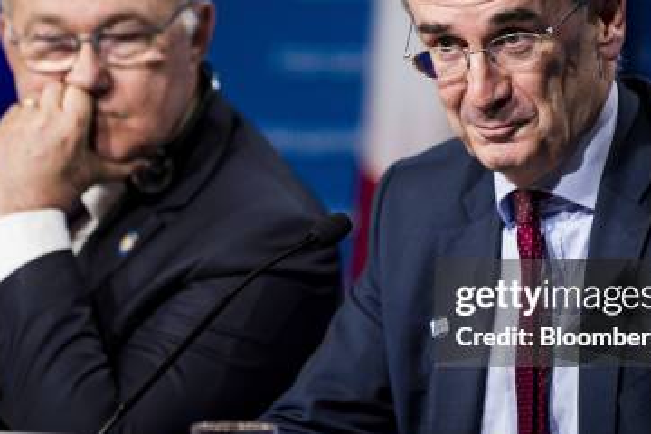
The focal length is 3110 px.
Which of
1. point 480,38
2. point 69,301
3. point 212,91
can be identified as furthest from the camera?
point 212,91

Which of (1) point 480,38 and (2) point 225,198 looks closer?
(1) point 480,38

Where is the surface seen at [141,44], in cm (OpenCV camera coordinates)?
(-35, -33, 592)

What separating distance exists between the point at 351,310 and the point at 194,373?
19.1 inches

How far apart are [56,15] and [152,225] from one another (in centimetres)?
44

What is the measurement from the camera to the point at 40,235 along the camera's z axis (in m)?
5.42

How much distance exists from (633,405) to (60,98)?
1906 mm

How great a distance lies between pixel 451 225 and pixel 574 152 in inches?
12.5

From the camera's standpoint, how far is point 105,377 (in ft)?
17.1

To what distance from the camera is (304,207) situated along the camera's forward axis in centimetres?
588

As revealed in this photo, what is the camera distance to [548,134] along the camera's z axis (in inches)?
178

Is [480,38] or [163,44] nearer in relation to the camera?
[480,38]

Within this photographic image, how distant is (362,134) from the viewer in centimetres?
899

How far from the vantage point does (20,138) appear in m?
5.79

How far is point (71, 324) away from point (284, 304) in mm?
509

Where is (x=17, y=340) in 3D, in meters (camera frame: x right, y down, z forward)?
(-0.52, 0.21, 5.25)

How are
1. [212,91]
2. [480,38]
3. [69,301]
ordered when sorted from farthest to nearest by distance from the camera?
[212,91], [69,301], [480,38]

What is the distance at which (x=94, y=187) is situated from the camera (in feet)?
19.9

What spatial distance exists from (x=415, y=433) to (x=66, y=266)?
88cm

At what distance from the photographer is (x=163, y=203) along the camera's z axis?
19.4 ft

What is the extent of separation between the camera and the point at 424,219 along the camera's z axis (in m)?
4.98

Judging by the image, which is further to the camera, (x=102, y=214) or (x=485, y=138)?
(x=102, y=214)

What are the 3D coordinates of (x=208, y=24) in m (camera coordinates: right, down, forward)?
(-0.24, -0.39, 6.29)
